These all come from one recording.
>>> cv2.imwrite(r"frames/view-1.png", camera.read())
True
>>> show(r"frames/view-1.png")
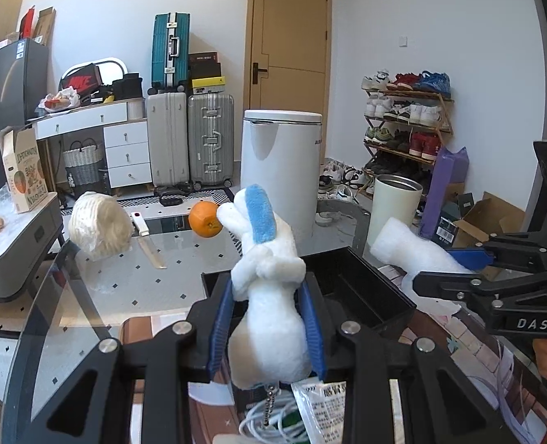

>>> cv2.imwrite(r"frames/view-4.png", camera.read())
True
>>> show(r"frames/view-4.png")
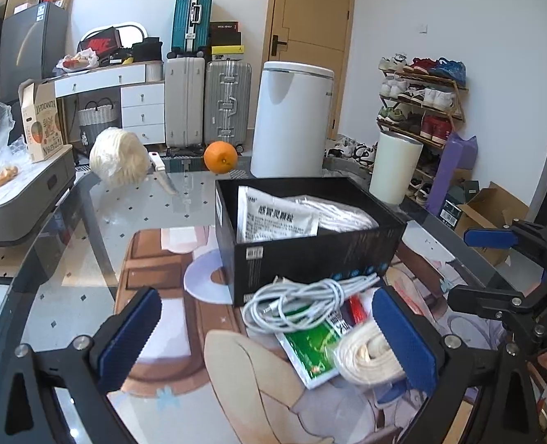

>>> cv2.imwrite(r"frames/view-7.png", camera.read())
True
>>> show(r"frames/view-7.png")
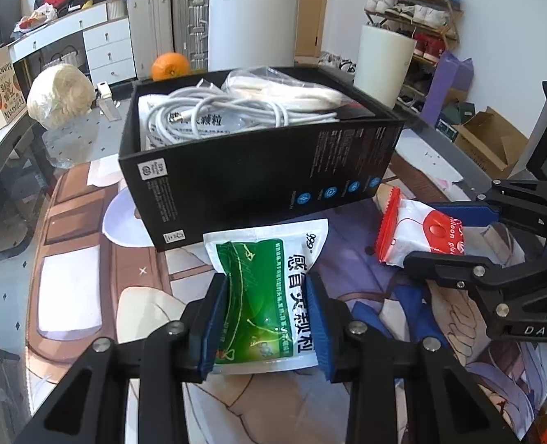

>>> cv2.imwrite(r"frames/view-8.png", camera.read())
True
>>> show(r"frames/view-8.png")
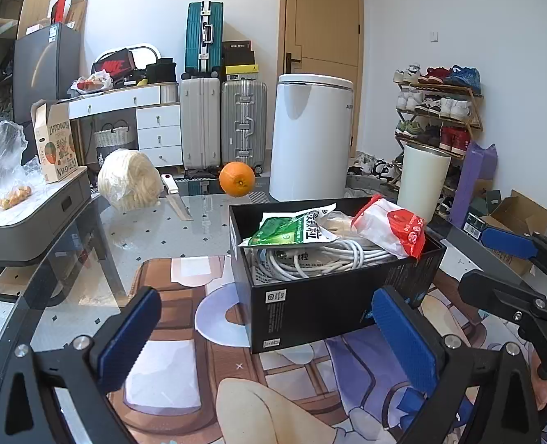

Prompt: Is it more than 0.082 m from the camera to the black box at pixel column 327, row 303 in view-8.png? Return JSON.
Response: {"value": true}

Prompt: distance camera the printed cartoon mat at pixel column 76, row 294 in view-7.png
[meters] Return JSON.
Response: {"value_m": 0.12}

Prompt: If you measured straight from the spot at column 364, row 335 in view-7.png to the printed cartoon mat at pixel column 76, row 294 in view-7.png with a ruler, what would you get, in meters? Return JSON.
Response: {"value_m": 0.17}

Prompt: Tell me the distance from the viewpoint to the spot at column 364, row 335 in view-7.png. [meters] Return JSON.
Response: {"value_m": 0.08}

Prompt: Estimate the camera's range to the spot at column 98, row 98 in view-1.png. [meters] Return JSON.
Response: {"value_m": 1.36}

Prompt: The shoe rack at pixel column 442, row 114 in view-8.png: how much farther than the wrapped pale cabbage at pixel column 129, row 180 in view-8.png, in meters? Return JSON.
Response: {"value_m": 0.86}

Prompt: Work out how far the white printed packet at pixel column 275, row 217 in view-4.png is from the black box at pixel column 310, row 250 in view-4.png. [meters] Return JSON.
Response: {"value_m": 0.05}

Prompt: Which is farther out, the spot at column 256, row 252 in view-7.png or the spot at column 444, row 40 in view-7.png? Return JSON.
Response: {"value": "spot at column 444, row 40 in view-7.png"}

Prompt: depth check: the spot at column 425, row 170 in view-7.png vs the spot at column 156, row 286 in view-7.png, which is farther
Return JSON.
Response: {"value": "spot at column 425, row 170 in view-7.png"}

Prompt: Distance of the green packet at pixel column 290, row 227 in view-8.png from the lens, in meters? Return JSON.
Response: {"value_m": 0.19}

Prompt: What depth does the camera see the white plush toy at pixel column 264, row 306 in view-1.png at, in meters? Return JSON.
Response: {"value_m": 0.10}

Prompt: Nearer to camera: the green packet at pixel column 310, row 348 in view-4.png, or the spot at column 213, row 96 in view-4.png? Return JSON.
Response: {"value": "green packet at pixel column 310, row 348 in view-4.png"}

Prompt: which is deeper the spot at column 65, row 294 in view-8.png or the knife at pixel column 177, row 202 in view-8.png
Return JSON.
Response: {"value": "knife at pixel column 177, row 202 in view-8.png"}

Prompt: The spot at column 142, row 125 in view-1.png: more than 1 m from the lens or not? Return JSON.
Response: {"value": true}

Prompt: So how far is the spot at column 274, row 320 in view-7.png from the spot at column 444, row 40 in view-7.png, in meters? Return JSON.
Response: {"value_m": 1.63}

